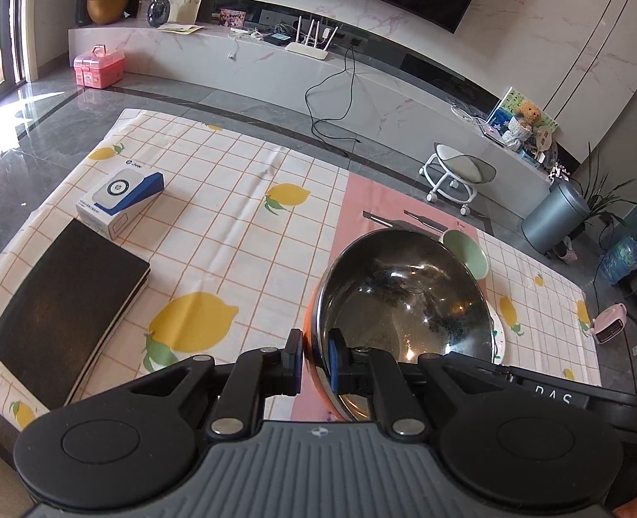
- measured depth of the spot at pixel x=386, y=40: 124.8 centimetres
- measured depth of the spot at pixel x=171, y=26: 114.6 centimetres
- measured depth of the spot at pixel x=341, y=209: 48.5 centimetres
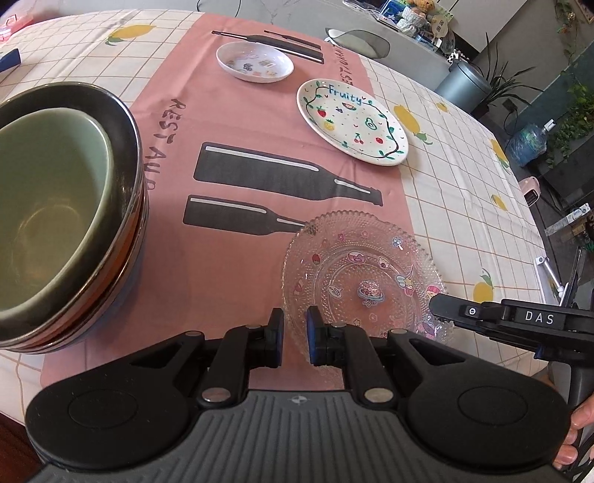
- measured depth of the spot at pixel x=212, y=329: 15.9 centimetres
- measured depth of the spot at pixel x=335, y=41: 93.9 centimetres
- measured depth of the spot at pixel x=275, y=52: 29.7 centimetres
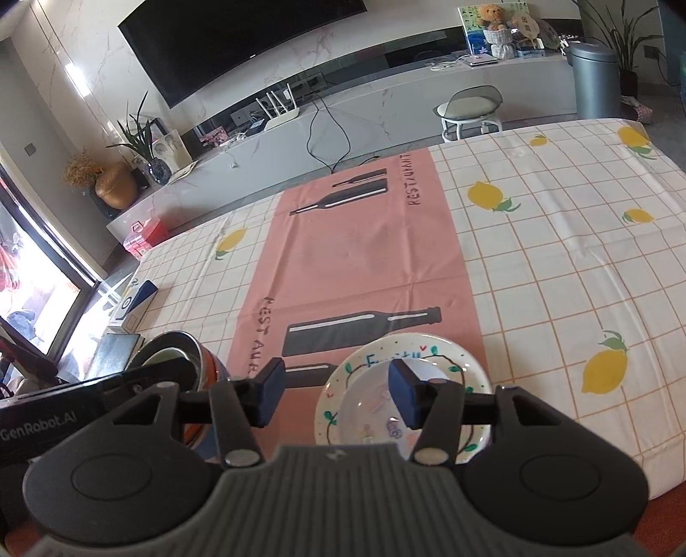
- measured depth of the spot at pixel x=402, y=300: 32.9 centimetres
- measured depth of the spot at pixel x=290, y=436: 27.5 centimetres
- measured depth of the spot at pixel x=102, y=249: 205.2 centimetres
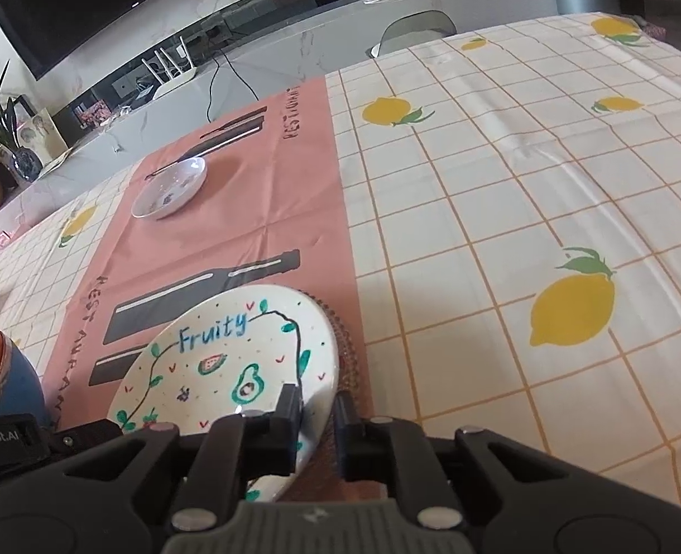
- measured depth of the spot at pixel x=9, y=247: 62.2 centimetres
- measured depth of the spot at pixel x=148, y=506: 5.9 centimetres
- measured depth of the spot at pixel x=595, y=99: 28.7 centimetres
